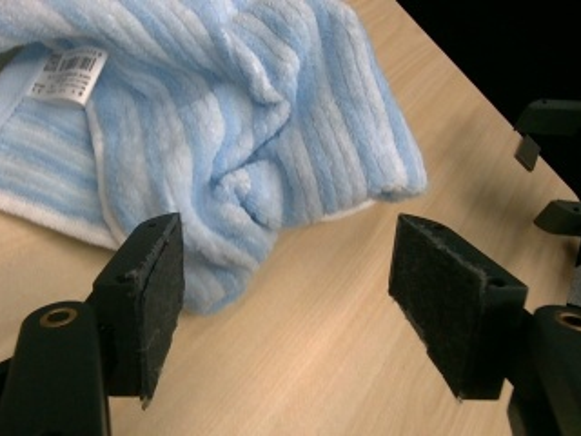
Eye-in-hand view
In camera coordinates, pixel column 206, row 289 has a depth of 0.162 m.
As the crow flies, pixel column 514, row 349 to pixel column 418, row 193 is 0.111 m.
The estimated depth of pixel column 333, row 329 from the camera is 0.210 m.
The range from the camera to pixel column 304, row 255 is 0.221 m.
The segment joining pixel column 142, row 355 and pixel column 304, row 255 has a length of 0.155 m.
